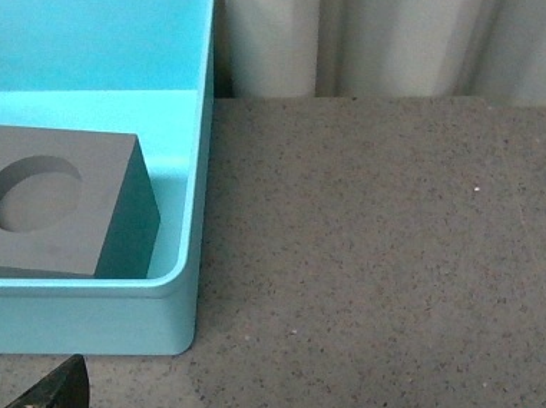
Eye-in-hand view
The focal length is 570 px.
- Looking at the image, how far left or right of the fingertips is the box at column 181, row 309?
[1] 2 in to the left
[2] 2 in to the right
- 1
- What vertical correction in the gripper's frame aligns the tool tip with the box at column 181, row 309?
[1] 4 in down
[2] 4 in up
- 1
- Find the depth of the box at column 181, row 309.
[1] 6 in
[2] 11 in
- 2
